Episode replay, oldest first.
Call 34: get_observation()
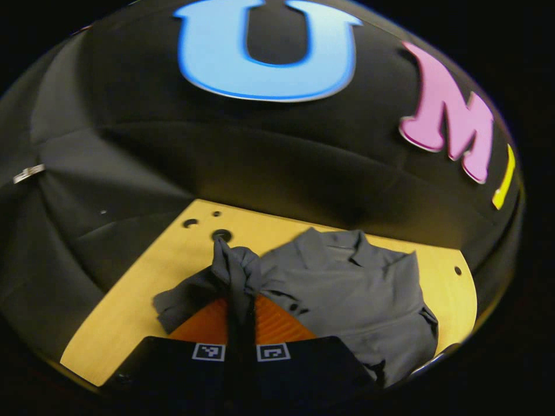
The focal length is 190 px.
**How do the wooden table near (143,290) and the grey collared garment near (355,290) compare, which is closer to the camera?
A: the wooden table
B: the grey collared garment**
A

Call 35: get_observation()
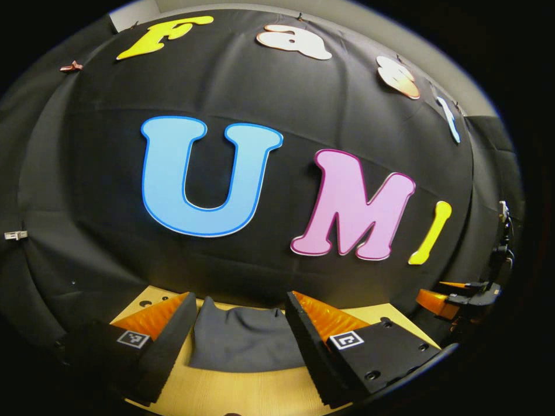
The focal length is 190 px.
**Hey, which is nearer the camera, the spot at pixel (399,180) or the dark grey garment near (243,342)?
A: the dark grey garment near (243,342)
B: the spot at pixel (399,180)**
A

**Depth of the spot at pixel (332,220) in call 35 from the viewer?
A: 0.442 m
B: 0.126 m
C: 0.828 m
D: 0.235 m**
A

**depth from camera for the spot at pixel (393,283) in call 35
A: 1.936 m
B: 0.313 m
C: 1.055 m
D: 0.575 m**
D

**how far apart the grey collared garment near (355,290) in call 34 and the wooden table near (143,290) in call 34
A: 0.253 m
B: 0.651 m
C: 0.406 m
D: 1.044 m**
C

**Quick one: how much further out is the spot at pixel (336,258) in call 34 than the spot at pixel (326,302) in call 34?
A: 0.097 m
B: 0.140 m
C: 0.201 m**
A

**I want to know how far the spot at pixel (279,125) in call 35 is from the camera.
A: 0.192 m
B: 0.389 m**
B

